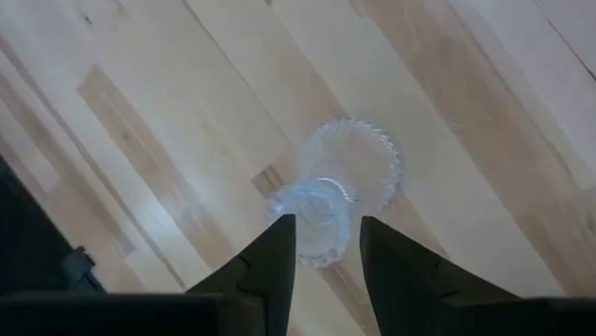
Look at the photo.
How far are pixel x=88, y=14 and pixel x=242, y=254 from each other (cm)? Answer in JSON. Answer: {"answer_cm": 26.7}
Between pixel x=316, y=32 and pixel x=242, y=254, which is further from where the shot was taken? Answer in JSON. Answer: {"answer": "pixel x=316, y=32"}
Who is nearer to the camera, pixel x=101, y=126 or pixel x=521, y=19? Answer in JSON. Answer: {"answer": "pixel x=521, y=19"}
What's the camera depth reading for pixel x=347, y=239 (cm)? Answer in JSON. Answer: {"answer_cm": 21.9}
